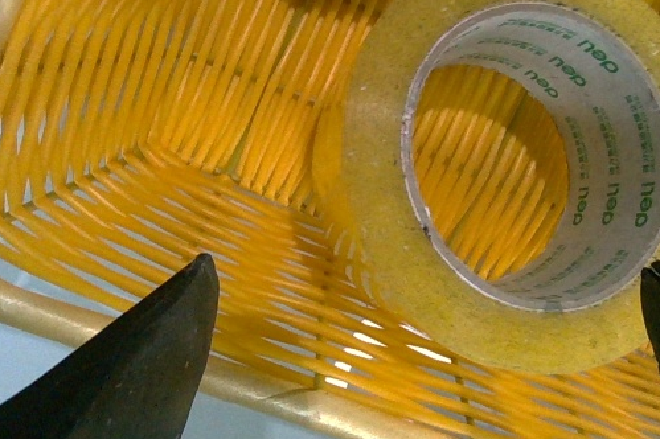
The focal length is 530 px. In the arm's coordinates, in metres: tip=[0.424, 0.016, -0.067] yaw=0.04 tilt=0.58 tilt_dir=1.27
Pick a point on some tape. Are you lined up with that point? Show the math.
Tape: at (537, 19)
Where the gripper would land: (392, 258)
Error right in the image ≈ 0.044 m
Error up in the image ≈ 0.064 m
Image right, in the arm's axes = (cos(yaw), sin(yaw)) = (cos(0.04), sin(0.04)) = (0.999, 0.040)
Image up, in the arm's axes = (-sin(yaw), cos(yaw)) = (-0.040, 0.999)
Move = error right * image right + error up * image up = 0.044 * (0.999, 0.040) + 0.064 * (-0.040, 0.999) = (0.041, 0.066) m
Goal = tip + move = (0.424, 0.016) + (0.041, 0.066) = (0.465, 0.082) m
Length of the move = sqrt(0.041^2 + 0.066^2) = 0.078 m
Lined up (within 0.02 m)? 0.078 >= 0.02, so no
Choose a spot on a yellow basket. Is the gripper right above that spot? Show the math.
Yellow basket: at (175, 7)
Where the gripper would land: (392, 258)
Error right in the image ≈ -0.058 m
Error up in the image ≈ 0.071 m
Image right, in the arm's axes = (cos(yaw), sin(yaw)) = (cos(0.04), sin(0.04)) = (0.999, 0.040)
Image up, in the arm's axes = (-sin(yaw), cos(yaw)) = (-0.040, 0.999)
Move = error right * image right + error up * image up = -0.058 * (0.999, 0.040) + 0.071 * (-0.040, 0.999) = (-0.061, 0.069) m
Goal = tip + move = (0.424, 0.016) + (-0.061, 0.069) = (0.363, 0.085) m
Length of the move = sqrt((-0.061)^2 + 0.069^2) = 0.092 m
Lined up (within 0.02 m)? 0.092 >= 0.02, so no
